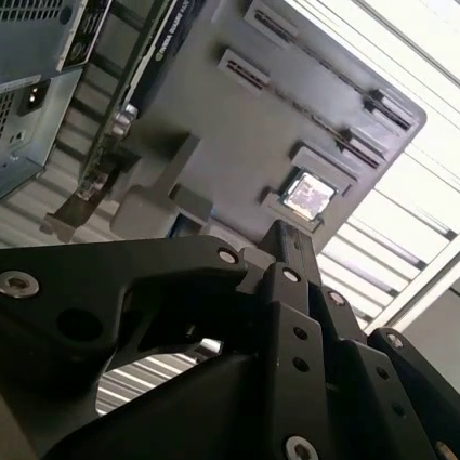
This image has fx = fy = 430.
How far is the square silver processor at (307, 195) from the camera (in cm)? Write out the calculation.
Actual size ≈ 3.4 cm
Endpoints: (297, 212), (319, 179)
Size in the image = √((319 − 297)² + (212 − 179)²) = 40 px
Distance = focal length × actual size / size in the image = 430 × 3.4 / 40 = 36.5 cm
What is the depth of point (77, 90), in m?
0.332
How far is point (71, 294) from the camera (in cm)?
7.4
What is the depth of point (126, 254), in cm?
9.2
